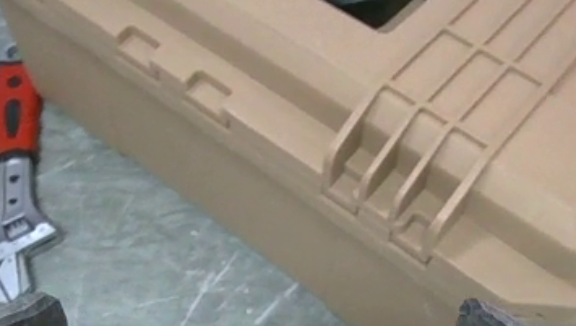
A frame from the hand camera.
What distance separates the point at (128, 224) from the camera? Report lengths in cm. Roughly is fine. Maybe 51 cm.
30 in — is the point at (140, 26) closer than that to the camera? Yes.
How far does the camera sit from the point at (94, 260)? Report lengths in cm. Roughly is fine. About 49 cm from the camera.
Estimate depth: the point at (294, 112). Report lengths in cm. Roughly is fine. Approximately 33 cm.
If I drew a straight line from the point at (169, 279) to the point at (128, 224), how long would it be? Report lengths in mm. approx 56 mm
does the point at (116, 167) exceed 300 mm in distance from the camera Yes.
